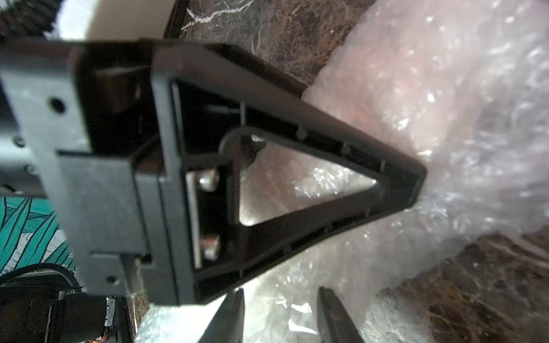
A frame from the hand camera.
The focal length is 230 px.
### How much distance lies between the spot at (272, 265) and the spot at (437, 306), point to point, in centimetres? Answer in a sentence.
The distance from the spot at (272, 265) to the spot at (437, 306) is 8.2 cm.

### Depth reading at the spot at (437, 306), in centimetres? Answer in a sentence.
Looking through the camera, the spot at (437, 306) is about 10.3 cm away.

### Quick one: depth of the spot at (332, 303), in centimetres? Answer in a sentence.
The distance from the camera to the spot at (332, 303) is 8.3 cm.

### Checking: how far is the spot at (272, 265) from my camera right now, in centimetres? Answer in a sentence.
The camera sees the spot at (272, 265) at a depth of 7.6 cm.

### Please report the distance between the lens and the spot at (268, 55). Give it in centimetres. Tell me briefly.
The spot at (268, 55) sits 21.6 cm from the camera.

### Camera-to-spot at (507, 250) range, in centimetres? Answer in a sentence.
In camera coordinates, the spot at (507, 250) has a depth of 9.1 cm.

### In this picture, how far from the camera is the spot at (484, 39), in centimetres? Tell me briefly.
The spot at (484, 39) is at a depth of 6.1 cm.

### I want to know how far the spot at (4, 210) is from the camera. Give it in centimetres. Answer in a sentence.
The estimated depth of the spot at (4, 210) from the camera is 46.3 cm.

